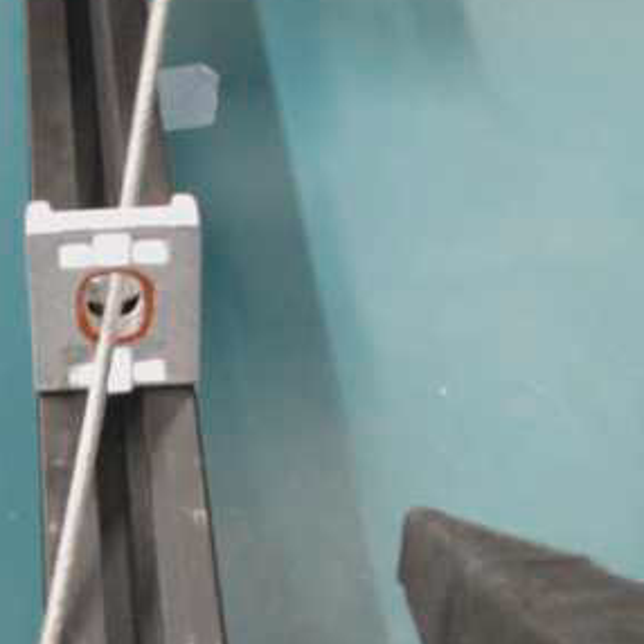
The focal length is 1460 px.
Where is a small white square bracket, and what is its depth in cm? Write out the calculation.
Location: (77, 246)
Edges: (31, 298), (199, 290)
Apparent span = sqrt((199 - 31)^2 + (298 - 290)^2) = 168 px
Actual span: about 1.9 cm
Distance from the camera = focal length * actual span / apparent span = 1460 * 1.9 / 168 = 16.5 cm
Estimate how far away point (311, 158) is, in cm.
26.6
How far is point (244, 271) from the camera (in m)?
0.25
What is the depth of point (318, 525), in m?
0.21
